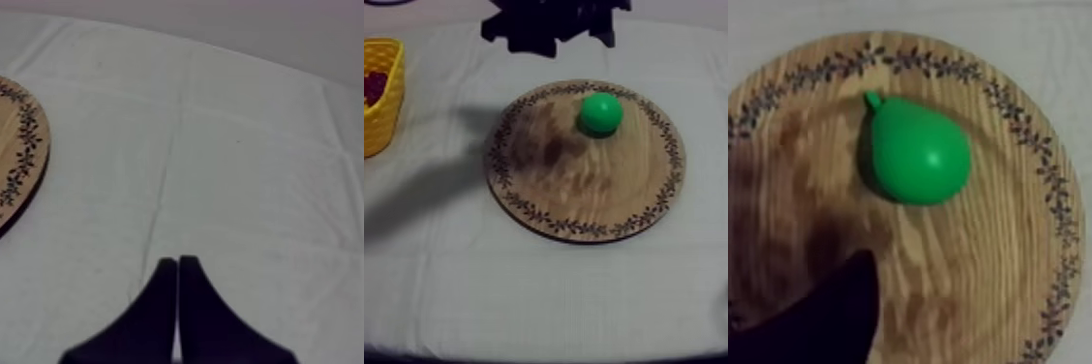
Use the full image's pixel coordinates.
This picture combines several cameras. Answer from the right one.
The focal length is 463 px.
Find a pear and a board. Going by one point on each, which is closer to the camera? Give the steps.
Pear: pixel (916, 150), depth ≈ 31.3 cm
Board: pixel (972, 262), depth ≈ 35.4 cm
Comparison: 31.3 < 35.4
Closer: pear
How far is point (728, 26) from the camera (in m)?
0.32
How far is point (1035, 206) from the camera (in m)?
0.38
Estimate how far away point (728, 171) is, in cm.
29.4
